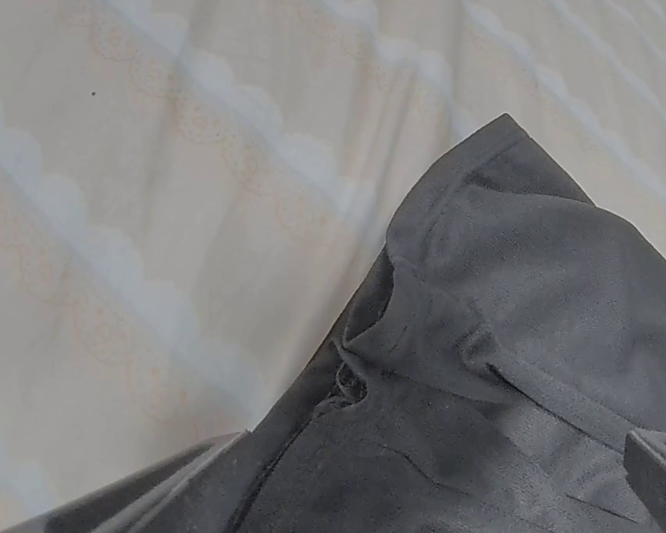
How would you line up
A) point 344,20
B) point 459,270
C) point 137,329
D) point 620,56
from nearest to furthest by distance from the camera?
point 137,329 → point 459,270 → point 344,20 → point 620,56

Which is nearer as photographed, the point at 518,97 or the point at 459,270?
the point at 459,270

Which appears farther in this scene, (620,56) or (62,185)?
(620,56)

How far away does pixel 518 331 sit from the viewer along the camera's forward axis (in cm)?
15.0

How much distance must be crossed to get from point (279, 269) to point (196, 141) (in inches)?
2.31

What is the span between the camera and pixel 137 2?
0.160 m

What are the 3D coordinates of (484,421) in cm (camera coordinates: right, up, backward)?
(5.3, -5.8, -13.7)

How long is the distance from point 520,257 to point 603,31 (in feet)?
0.742

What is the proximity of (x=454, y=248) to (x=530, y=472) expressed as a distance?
95 mm

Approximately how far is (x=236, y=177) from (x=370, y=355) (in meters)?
0.081

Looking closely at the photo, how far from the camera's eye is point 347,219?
0.156 metres

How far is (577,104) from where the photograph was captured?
0.665 feet

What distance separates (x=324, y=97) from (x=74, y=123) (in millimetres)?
101

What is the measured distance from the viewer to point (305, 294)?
0.483ft

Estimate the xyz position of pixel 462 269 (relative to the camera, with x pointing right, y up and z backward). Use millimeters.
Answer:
(51, -2, -155)

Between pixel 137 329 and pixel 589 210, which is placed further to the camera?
pixel 589 210

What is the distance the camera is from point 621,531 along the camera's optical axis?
133 mm

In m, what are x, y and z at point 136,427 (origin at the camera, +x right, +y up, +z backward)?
(-0.065, -0.051, -0.126)

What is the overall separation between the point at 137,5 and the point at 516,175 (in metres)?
0.192

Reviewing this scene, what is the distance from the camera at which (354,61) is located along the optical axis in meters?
0.174

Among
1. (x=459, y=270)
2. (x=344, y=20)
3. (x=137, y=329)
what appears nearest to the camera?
(x=137, y=329)

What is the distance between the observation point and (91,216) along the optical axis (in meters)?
0.138

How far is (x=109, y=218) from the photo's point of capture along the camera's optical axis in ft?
0.456
